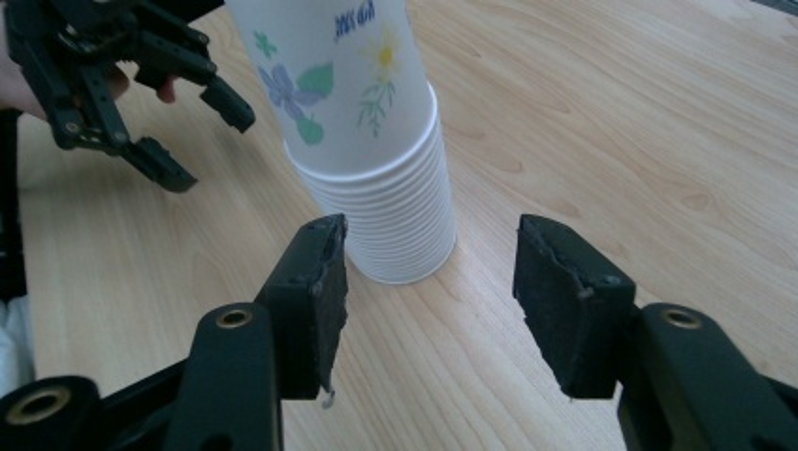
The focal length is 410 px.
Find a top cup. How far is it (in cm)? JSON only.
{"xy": [330, 49], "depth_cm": 12.7}
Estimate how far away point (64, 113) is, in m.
0.22
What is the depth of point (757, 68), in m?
0.29
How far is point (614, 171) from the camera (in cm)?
27.0
